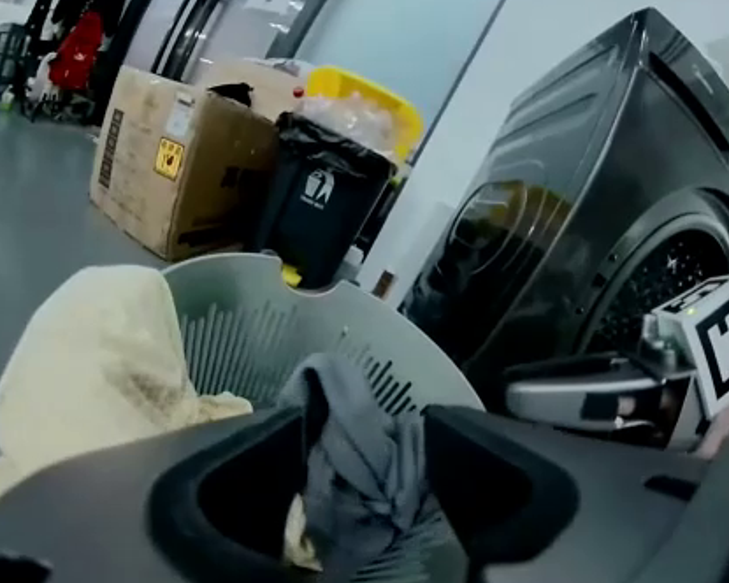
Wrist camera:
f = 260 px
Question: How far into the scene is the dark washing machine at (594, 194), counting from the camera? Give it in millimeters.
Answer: 214 millimetres

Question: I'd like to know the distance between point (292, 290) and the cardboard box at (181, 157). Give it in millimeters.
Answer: 524 millimetres

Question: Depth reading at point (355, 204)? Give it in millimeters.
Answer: 767 millimetres

